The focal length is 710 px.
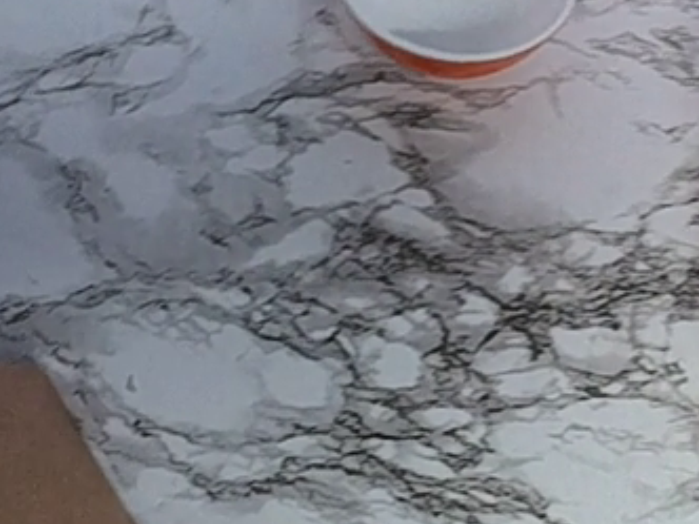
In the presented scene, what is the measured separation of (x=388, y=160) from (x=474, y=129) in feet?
0.155

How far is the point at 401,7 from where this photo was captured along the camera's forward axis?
1.154 feet

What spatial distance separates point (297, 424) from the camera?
30.8 centimetres

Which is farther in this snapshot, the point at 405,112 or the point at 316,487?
the point at 405,112

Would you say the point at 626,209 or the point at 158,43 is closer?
the point at 626,209

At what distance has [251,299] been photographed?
32.7 centimetres

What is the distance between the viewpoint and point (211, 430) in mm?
309

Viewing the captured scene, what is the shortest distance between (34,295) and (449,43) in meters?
0.244

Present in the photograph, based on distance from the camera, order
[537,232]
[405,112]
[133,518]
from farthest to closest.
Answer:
1. [405,112]
2. [537,232]
3. [133,518]

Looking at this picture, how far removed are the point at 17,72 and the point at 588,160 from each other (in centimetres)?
32.2

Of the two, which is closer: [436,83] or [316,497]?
[316,497]

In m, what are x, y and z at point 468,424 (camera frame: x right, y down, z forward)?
(0.051, 0.072, 0.305)

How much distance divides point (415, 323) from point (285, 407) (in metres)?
0.070

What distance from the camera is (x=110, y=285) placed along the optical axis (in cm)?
33.2

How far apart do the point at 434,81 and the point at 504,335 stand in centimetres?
13.8

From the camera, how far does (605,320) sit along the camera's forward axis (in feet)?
1.036

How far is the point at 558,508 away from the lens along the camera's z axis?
29.0 cm

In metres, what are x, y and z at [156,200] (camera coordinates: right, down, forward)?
(-0.096, -0.029, 0.345)

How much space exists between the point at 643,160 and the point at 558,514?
0.598 ft

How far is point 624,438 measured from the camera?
0.978 feet

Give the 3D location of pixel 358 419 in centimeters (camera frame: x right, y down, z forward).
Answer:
(0.3, 6.9, 30.8)

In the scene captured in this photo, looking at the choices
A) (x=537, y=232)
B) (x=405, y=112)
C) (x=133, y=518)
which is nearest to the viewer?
(x=133, y=518)

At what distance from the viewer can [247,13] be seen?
380 millimetres
